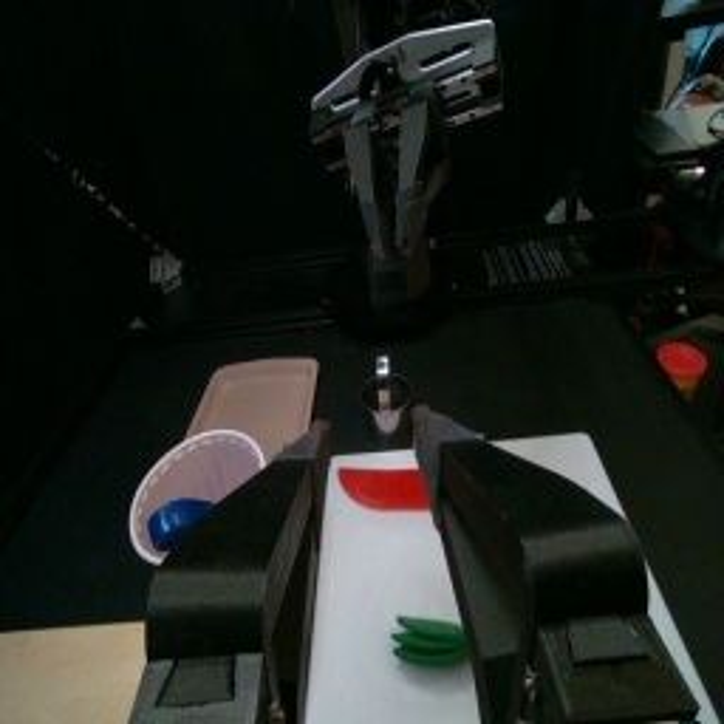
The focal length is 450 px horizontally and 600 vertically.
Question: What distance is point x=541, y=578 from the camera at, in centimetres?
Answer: around 7.1 cm

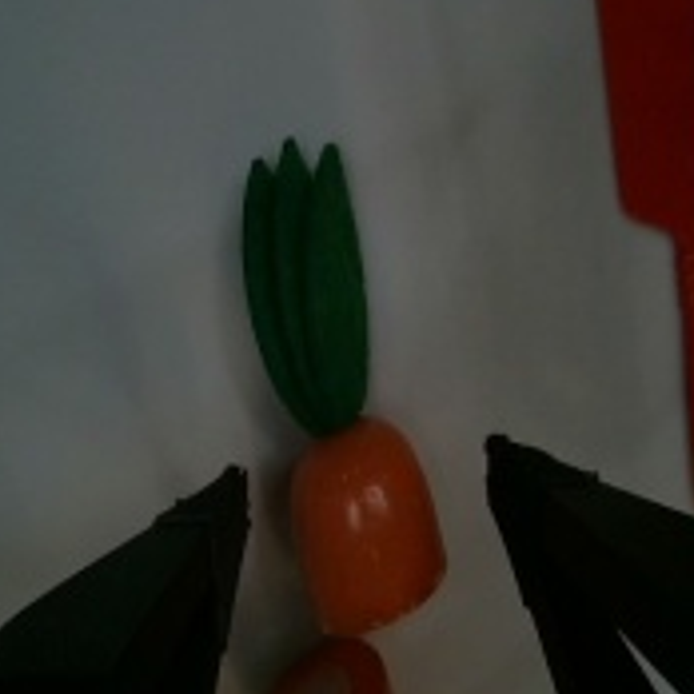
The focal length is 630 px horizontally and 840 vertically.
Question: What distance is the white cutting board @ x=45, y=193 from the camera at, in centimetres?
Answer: around 15.9 cm

